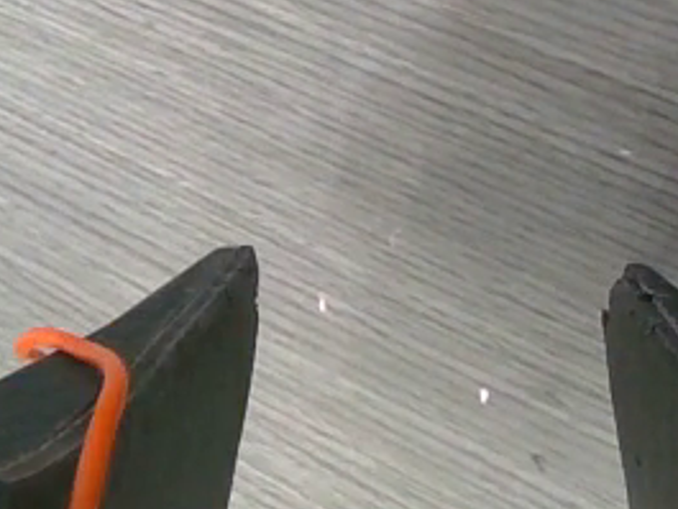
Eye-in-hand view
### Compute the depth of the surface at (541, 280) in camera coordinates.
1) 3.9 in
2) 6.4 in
2

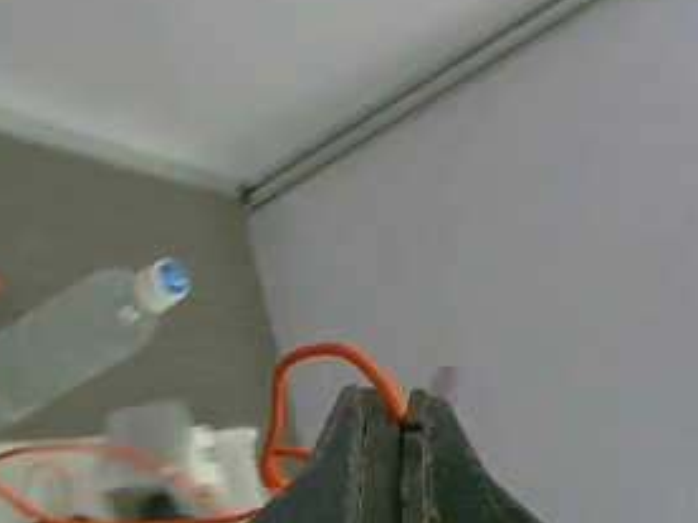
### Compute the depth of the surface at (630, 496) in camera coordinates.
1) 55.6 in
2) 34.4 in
2

